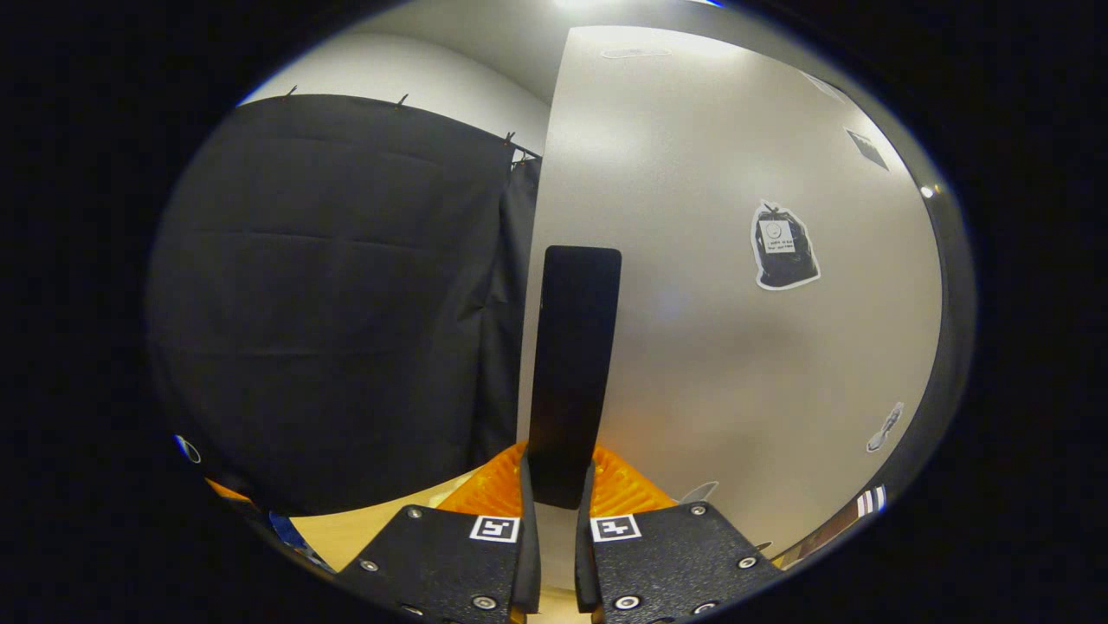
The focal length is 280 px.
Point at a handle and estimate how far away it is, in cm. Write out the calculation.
Location: (573, 364)
Edge pixels: (534, 373), (607, 380)
Span in pixels = √((607 - 534)² + (380 - 373)²) = 73 px
True span ≈ 3.5 cm
Distance = focal length · true span / span in pixels = 280 · 3.5 / 73 = 13.4 cm
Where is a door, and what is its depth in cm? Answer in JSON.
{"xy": [736, 364], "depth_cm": 13.4}
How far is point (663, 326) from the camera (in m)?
0.15
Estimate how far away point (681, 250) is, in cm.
14.6
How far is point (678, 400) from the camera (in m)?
0.15
